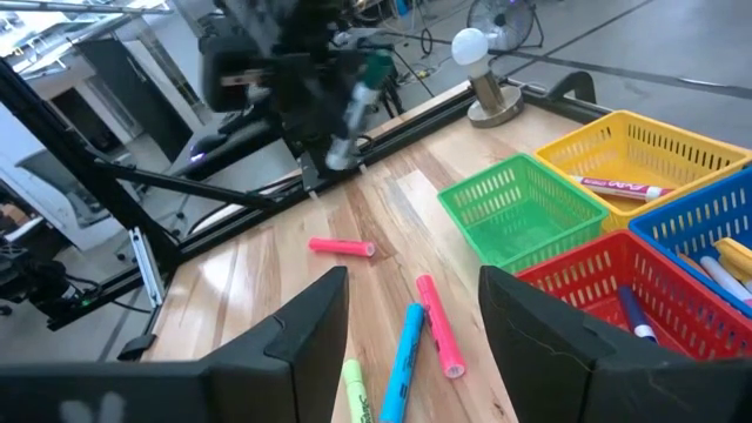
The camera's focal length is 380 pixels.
Q: How far left or right, up or down, and forward or back must the fingertips move to reach the red basket at (700,328)? Roughly is fine. Answer in a sentence.
A: Seen from the gripper's frame, the fingertips reach the red basket at (700,328) by moving 200 mm to the right, 101 mm down and 108 mm forward.
Q: How much left-right adjustment before the fingers are lined up with the blue basket at (709,215)? Roughly is fine. Answer in a sentence.
A: To be in line with the blue basket at (709,215), the fingertips should slide 251 mm to the right.
Q: Please say distance from gripper finger tip until the blue marker at (395,400). Roughly is fine. Answer in a sentence.
A: Distance from the claw tips to the blue marker at (395,400) is estimated at 243 mm.
Q: can u tell if the green basket at (523,215) is left or right of gripper
Answer in a sentence.
A: Relative to the end effector, the green basket at (523,215) falls on the right.
